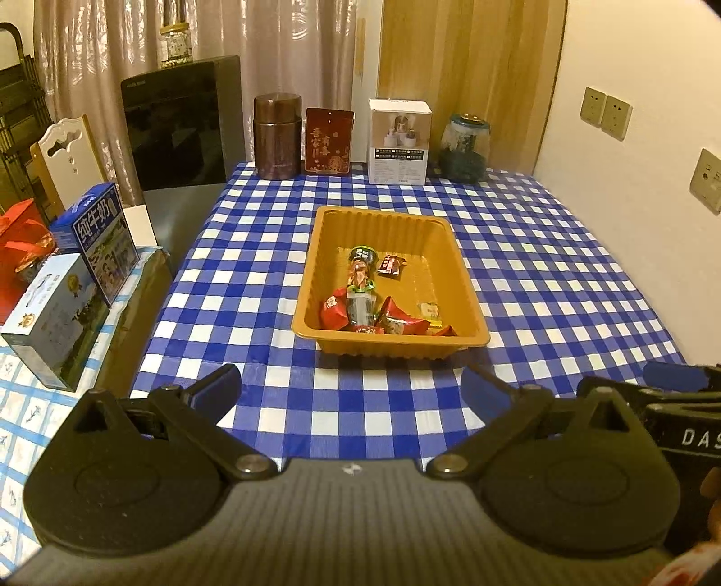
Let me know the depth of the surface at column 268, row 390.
352 millimeters
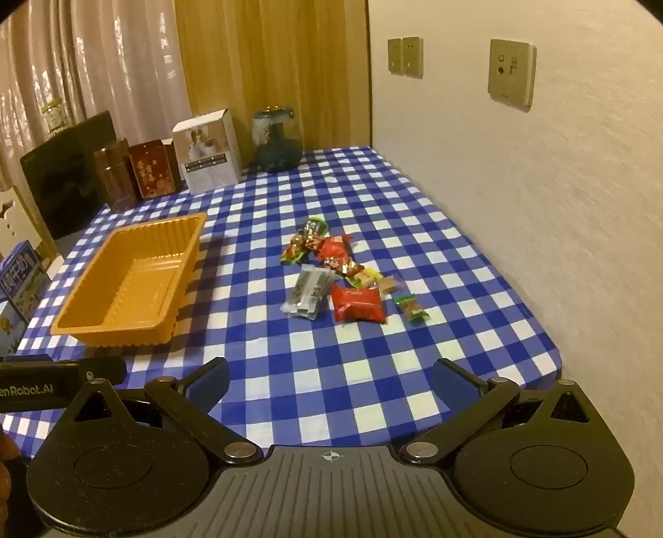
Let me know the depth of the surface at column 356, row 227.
547 millimeters
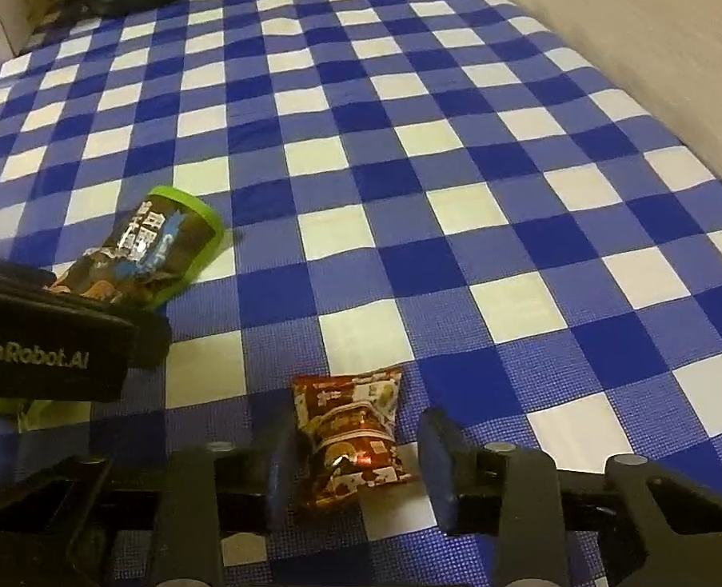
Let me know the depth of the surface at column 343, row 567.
148 millimeters
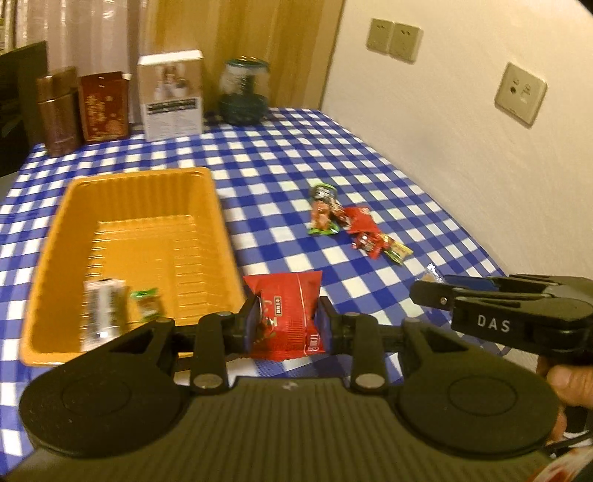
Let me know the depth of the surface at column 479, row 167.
418 millimeters
